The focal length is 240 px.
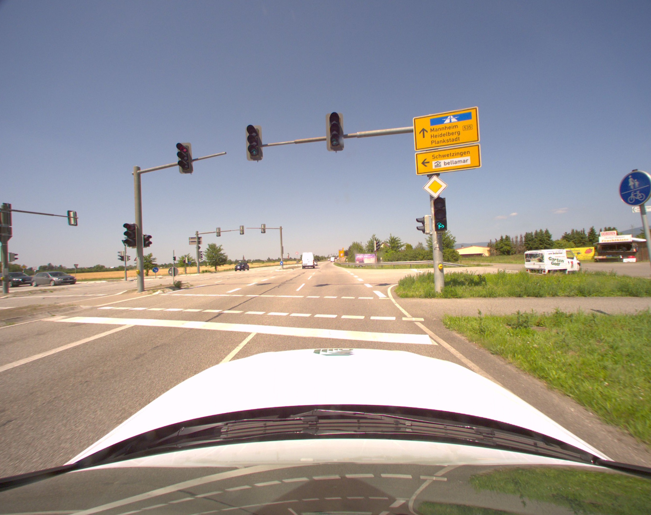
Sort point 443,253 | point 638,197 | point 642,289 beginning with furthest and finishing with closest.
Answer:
point 443,253 > point 642,289 > point 638,197

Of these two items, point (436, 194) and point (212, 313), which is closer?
point (212, 313)

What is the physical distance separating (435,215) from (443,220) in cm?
50

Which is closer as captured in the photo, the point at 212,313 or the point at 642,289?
the point at 212,313

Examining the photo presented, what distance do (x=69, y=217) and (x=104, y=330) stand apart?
26.0 m

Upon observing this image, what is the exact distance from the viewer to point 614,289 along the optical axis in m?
7.87

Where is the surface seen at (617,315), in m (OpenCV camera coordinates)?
(5.79, 1.18, 4.91)

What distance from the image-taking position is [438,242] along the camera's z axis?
38552 mm

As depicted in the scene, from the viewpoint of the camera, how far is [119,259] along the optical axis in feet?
90.6

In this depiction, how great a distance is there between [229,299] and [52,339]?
15.6ft

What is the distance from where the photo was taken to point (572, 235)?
74.2m

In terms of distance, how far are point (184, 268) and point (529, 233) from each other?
101735mm

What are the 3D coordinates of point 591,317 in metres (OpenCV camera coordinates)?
(5.11, 1.19, 4.76)

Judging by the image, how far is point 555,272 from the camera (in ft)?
41.6

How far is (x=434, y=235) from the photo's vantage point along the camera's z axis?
1543 inches

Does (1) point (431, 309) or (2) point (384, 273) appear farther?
(2) point (384, 273)

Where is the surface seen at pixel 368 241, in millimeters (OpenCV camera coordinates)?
(9087, -3514, 57874)

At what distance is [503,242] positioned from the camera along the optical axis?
79.1 metres

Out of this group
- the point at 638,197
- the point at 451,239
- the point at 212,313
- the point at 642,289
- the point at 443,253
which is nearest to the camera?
the point at 638,197

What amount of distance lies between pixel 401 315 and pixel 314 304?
2.83 m

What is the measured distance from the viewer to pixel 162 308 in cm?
806

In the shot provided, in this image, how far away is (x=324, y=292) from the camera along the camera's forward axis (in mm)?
10521

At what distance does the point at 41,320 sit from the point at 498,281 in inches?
679
